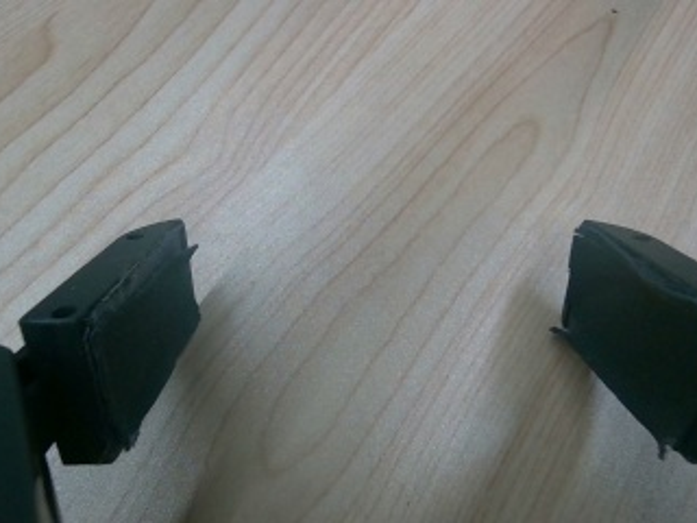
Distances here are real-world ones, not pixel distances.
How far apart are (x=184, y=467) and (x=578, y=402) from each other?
79 millimetres

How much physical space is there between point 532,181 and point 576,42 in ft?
0.169

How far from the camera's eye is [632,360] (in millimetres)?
74

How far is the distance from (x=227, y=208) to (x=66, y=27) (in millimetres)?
81

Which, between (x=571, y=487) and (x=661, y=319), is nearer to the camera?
(x=661, y=319)

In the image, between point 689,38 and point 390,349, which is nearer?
point 390,349

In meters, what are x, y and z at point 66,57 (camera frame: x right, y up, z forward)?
(-0.080, 0.057, 0.132)

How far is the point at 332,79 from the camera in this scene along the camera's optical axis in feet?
0.423

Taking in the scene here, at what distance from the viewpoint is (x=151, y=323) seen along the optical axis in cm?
7.3

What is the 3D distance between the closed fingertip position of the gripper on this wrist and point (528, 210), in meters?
0.037

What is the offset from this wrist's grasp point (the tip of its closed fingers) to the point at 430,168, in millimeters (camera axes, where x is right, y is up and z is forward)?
(11, 25, 6)

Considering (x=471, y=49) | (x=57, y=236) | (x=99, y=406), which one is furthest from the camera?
(x=471, y=49)

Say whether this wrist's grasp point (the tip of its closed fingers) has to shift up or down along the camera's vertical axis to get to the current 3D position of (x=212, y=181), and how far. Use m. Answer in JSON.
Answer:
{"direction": "up", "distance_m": 0.022}

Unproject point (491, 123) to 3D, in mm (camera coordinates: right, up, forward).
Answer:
(37, 36, 124)

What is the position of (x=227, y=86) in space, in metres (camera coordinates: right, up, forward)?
(-0.033, 0.048, 0.128)

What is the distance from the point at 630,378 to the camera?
7.4cm

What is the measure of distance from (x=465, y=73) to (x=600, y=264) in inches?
2.92

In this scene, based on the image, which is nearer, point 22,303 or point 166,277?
point 166,277

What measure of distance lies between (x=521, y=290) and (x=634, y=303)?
3.3cm

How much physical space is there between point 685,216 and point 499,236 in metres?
0.046

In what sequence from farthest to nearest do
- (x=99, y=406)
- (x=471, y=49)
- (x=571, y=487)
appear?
(x=471, y=49), (x=571, y=487), (x=99, y=406)

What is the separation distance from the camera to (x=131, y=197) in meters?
0.114

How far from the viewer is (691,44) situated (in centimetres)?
13.6

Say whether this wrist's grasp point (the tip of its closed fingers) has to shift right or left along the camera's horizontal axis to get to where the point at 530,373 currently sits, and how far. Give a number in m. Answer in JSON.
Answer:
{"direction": "right", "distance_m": 0.028}

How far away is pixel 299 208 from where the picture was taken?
0.113m

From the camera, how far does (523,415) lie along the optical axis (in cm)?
9.4

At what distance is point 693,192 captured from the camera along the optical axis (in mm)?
116
